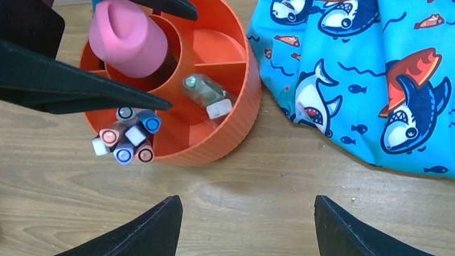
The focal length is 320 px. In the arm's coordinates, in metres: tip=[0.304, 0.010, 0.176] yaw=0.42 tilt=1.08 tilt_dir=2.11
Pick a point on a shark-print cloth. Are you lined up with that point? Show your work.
Shark-print cloth: pixel (388, 59)
Going straight down, the gripper lands at: (291, 214)
Gap right in the picture: about 0.090 m
Gap up in the picture: about 0.121 m
Picture right, in the arm's axes = (cos(yaw), sin(yaw)) = (cos(0.42), sin(0.42)) = (0.913, 0.408)
Picture up, in the arm's axes = (-sin(yaw), cos(yaw)) = (-0.408, 0.913)
Move = gap right * picture right + gap up * picture up = 0.090 * (0.913, 0.408) + 0.121 * (-0.408, 0.913) = (0.033, 0.147) m
Goal = tip + move = (0.304, 0.010) + (0.033, 0.147) = (0.337, 0.157) m
Distance to move = sqrt(0.033^2 + 0.147^2) = 0.151 m
Lined up (within 0.02 m)? 0.151 >= 0.02, so no
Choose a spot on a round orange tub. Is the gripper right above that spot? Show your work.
Round orange tub: pixel (210, 47)
Going straight down, the gripper lands at: (291, 214)
Gap right in the picture: about -0.075 m
Gap up in the picture: about 0.169 m
Picture right, in the arm's axes = (cos(yaw), sin(yaw)) = (cos(0.42), sin(0.42)) = (0.913, 0.408)
Picture up, in the arm's axes = (-sin(yaw), cos(yaw)) = (-0.408, 0.913)
Move = gap right * picture right + gap up * picture up = -0.075 * (0.913, 0.408) + 0.169 * (-0.408, 0.913) = (-0.137, 0.124) m
Goal = tip + move = (0.304, 0.010) + (-0.137, 0.124) = (0.167, 0.134) m
Distance to move = sqrt((-0.137)^2 + 0.124^2) = 0.185 m
Lined up (within 0.02 m)? 0.185 >= 0.02, so no
